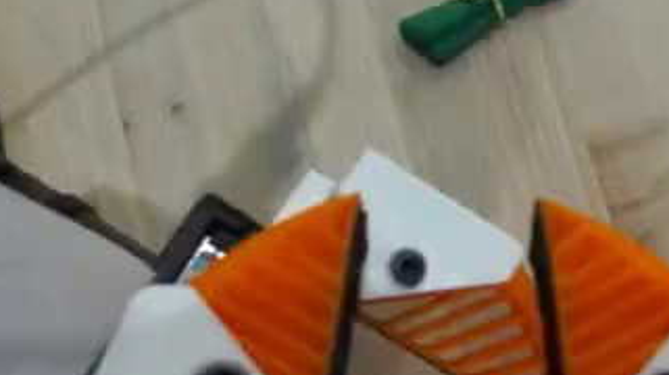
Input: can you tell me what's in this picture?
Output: orange and white gripper fingers are over a light wooden surface, with another white and orange part between them, a dark-edged object to the left and a tied green bundle at the top.
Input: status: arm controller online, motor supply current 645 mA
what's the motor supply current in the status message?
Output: the motor supply current is 645 mA.
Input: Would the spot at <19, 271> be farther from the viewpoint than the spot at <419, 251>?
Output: no
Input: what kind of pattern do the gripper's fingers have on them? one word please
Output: ridges
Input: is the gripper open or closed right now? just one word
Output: open
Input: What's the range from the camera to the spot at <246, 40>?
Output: Along the camera's viewing axis, the spot at <246, 40> is 0.416 metres out.
